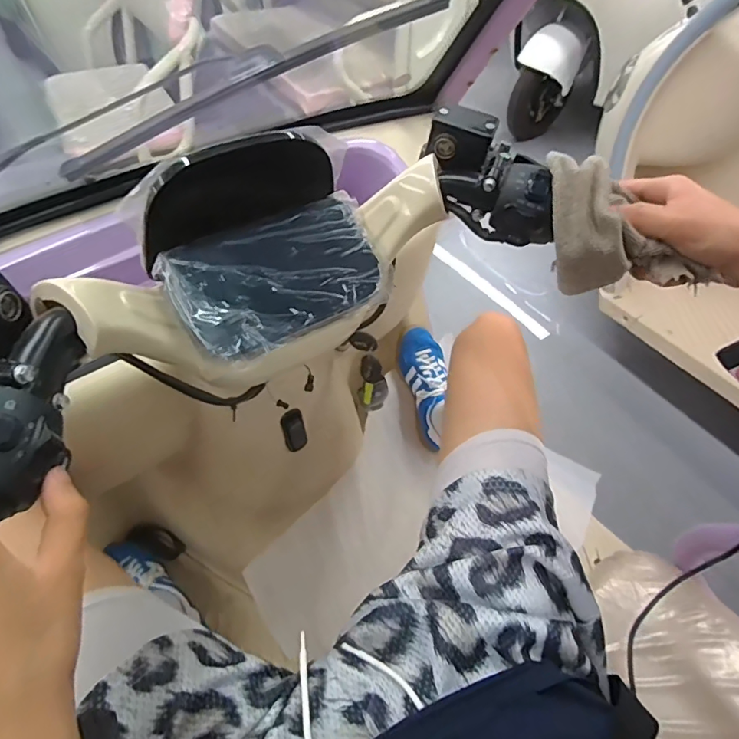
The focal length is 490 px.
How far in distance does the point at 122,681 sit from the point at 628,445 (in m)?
1.479

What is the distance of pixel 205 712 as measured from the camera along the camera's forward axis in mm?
384

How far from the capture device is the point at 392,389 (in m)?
1.032

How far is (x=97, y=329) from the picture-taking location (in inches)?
12.30

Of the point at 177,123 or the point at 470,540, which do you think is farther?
the point at 177,123

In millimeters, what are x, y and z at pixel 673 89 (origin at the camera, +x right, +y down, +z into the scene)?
(670, -617, 1078)

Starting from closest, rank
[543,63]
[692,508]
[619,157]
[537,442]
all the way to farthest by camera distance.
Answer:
[537,442] < [619,157] < [692,508] < [543,63]

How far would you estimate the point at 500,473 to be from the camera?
49.1 cm

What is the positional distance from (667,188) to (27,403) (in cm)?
47.1

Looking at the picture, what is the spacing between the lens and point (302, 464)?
703mm

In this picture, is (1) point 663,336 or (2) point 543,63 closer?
(1) point 663,336

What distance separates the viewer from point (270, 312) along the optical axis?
390 millimetres

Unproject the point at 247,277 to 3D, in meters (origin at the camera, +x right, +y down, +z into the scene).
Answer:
(-0.099, -0.075, 0.395)

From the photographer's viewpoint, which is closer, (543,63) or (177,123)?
(177,123)

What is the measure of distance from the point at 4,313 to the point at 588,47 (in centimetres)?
241.6

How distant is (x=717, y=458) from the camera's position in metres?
1.373

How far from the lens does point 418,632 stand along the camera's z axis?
418 mm

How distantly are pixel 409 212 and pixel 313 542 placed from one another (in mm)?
548

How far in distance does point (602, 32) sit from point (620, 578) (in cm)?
206.5

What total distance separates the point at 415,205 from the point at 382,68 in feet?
3.933

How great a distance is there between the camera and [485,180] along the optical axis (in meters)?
0.404

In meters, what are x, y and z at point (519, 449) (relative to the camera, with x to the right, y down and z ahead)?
(0.156, 0.083, 0.508)

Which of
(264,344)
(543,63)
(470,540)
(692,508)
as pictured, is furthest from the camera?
(543,63)
